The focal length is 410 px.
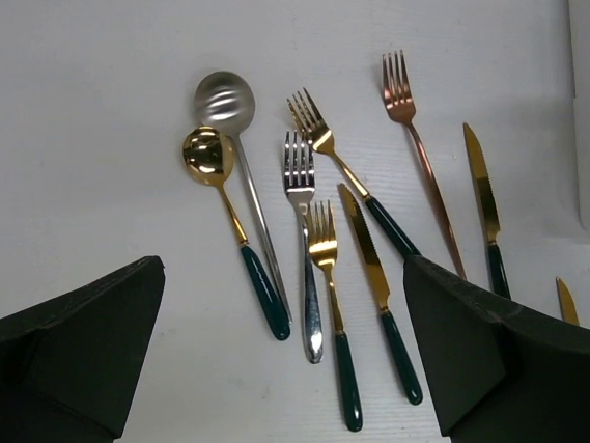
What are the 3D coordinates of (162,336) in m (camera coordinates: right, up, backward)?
(-0.105, -0.091, -0.320)

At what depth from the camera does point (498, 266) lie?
0.362m

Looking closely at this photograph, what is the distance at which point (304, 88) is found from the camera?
354mm

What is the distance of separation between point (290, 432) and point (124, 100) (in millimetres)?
303

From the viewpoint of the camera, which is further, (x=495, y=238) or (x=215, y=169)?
(x=495, y=238)

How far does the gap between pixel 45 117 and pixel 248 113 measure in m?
0.162

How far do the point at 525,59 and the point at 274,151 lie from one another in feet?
0.869

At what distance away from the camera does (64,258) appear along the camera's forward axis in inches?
12.38

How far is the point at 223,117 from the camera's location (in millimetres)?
324

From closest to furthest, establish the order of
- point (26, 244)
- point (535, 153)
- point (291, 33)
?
point (26, 244), point (291, 33), point (535, 153)

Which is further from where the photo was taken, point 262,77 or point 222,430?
point 262,77

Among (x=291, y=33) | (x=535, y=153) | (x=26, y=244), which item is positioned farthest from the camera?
(x=535, y=153)

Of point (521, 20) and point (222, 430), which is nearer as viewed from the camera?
point (222, 430)

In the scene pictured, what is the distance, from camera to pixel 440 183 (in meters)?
0.366

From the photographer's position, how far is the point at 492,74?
0.383 m

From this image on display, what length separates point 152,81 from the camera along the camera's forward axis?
0.336 m

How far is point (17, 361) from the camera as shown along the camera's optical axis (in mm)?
74

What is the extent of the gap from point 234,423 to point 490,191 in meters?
0.300

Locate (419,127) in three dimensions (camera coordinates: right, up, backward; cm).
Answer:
(11.3, 8.6, -36.8)

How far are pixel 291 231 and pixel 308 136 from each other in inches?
3.26

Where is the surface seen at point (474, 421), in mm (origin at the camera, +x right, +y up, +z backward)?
(41, -46, -93)

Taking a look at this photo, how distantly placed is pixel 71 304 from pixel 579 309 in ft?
1.410

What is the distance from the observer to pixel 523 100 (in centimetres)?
38.6
